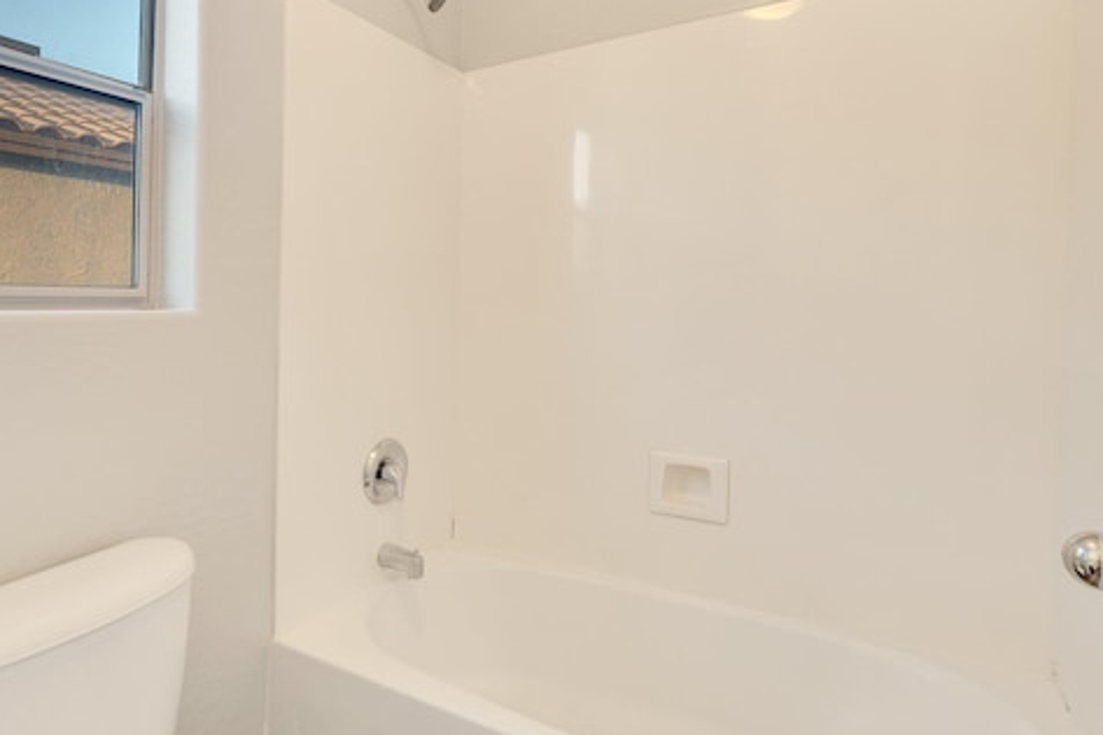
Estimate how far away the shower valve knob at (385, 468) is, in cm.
172.3
